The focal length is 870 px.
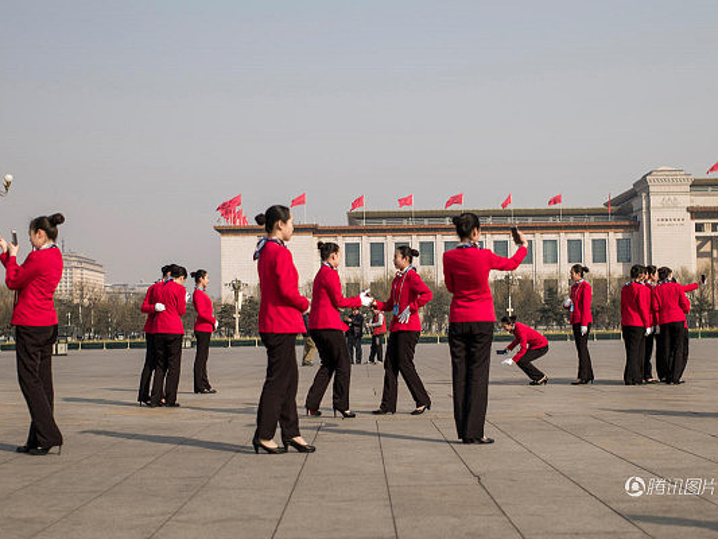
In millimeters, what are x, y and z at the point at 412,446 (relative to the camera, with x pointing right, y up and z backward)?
(422, -1387, -6828)

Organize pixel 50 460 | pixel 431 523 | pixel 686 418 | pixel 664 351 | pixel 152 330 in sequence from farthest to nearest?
pixel 664 351
pixel 152 330
pixel 686 418
pixel 50 460
pixel 431 523

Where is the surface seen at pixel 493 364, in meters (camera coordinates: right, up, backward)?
(3.28, -2.31, -21.24)

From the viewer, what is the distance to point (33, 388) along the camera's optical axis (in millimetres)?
6768

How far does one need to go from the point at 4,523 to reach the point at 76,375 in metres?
16.3

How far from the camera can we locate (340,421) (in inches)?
352

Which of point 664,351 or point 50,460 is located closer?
point 50,460

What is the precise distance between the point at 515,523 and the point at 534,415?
4.92 m

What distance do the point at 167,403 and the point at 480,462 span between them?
5889 mm

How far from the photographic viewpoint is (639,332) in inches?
517

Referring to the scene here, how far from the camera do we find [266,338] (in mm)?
6751

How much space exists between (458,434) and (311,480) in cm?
195

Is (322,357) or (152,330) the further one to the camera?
(152,330)

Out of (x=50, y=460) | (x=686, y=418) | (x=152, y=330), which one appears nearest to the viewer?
(x=50, y=460)

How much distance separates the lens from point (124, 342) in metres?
50.6

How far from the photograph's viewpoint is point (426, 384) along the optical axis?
14403 millimetres

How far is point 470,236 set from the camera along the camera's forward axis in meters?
7.34

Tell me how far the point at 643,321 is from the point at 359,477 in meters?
8.89

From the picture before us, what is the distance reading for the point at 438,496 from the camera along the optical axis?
4820 millimetres

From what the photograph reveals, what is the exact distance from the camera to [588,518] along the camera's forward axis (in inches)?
167

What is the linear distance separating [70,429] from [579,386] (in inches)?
304

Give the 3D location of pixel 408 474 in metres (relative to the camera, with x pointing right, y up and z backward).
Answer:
(0.32, -1.30, -5.54)

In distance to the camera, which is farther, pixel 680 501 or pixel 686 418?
pixel 686 418
